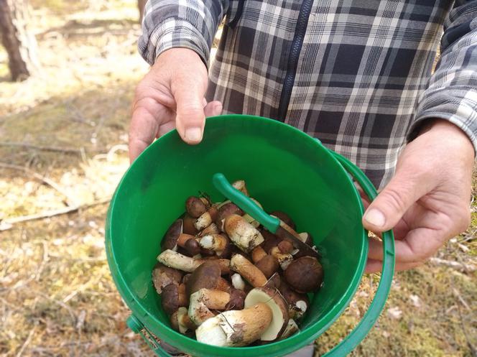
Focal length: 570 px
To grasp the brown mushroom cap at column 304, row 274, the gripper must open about 4.2 cm.
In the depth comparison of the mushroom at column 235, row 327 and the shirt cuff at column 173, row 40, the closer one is the mushroom.
